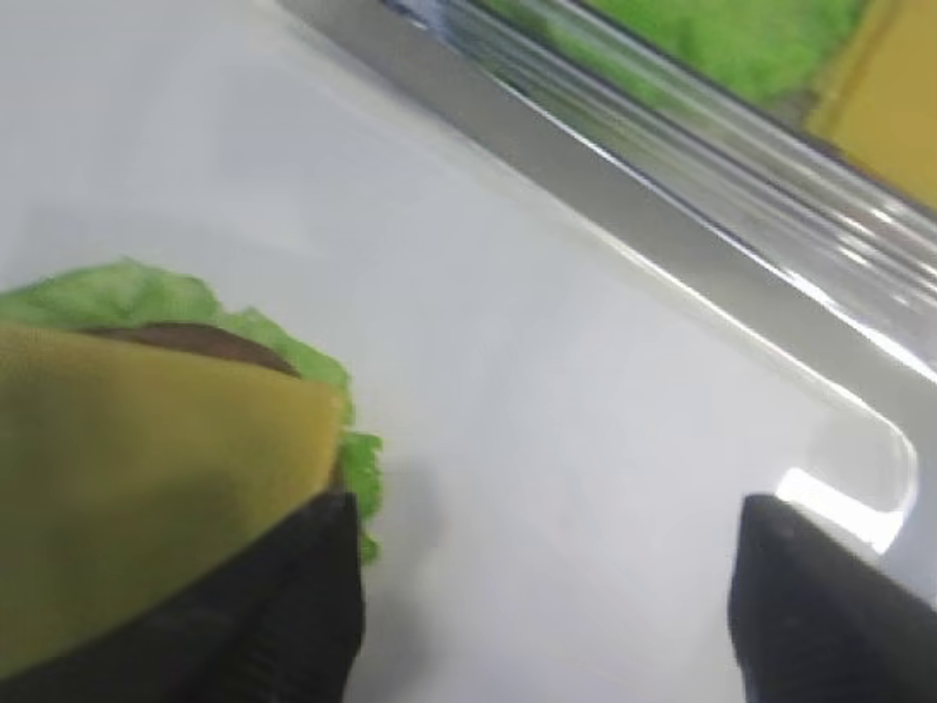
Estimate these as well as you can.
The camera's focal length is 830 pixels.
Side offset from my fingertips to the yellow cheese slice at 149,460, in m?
0.084 m to the left.

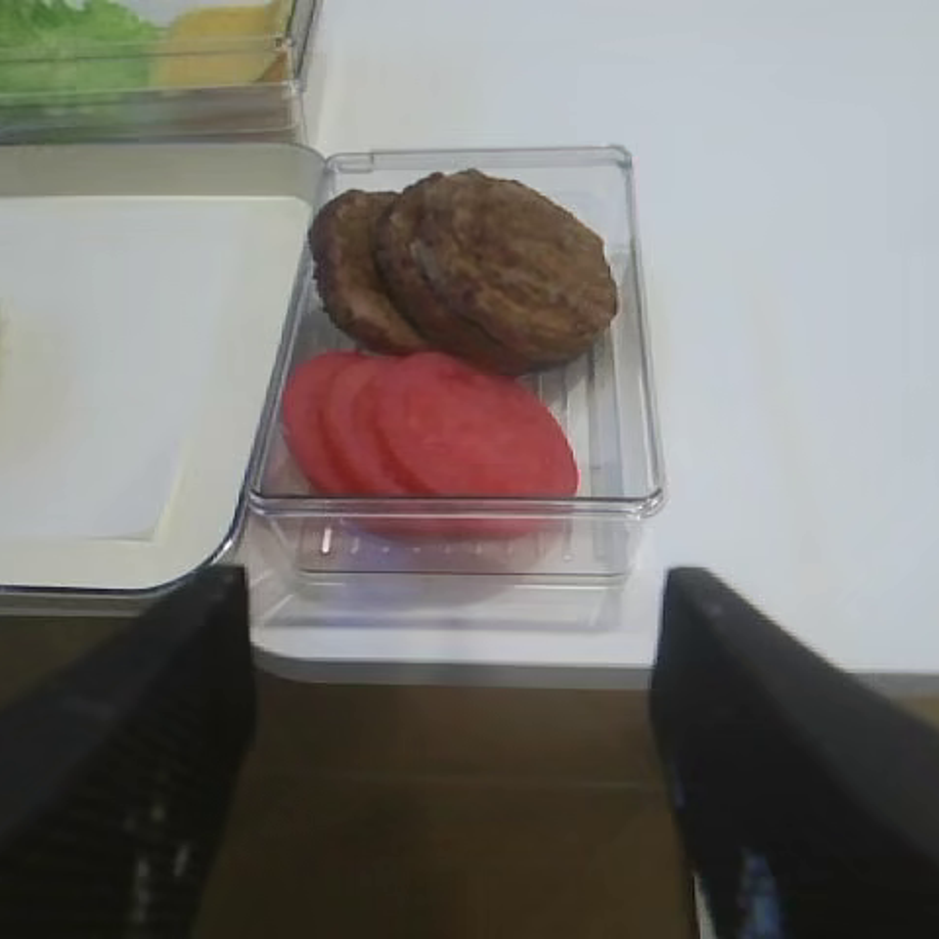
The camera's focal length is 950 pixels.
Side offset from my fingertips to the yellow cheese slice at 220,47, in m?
0.116 m to the left.

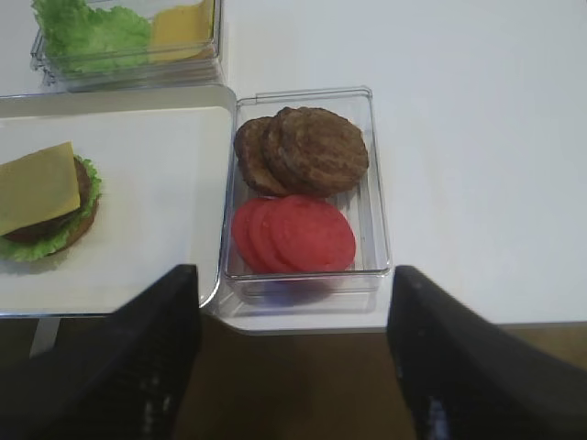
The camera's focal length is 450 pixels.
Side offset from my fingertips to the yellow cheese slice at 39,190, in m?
0.231 m to the left.

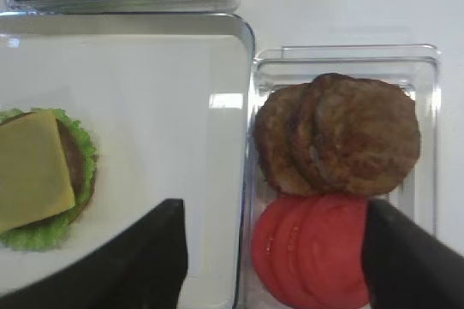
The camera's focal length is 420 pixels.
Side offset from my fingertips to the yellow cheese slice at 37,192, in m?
0.182 m to the left.

